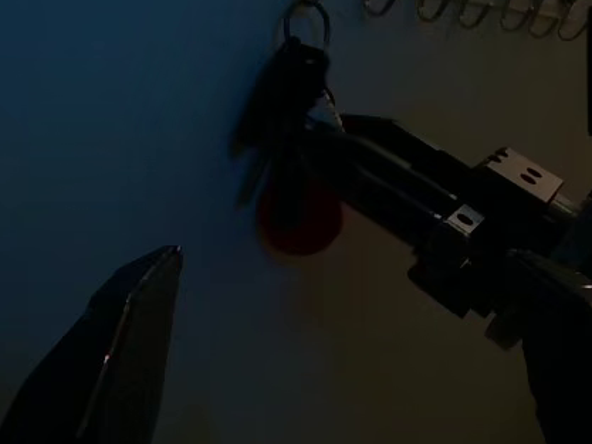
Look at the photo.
depth reading for the surface at (x=328, y=101): 25.8 cm
distance from camera to the surface at (x=149, y=305): 8.8 cm
distance from the surface at (x=149, y=305) to the surface at (x=181, y=128): 17.0 cm
distance from the surface at (x=391, y=44) to the surface at (x=274, y=16): 8.6 cm
the surface at (x=206, y=153) observed depth: 25.7 cm
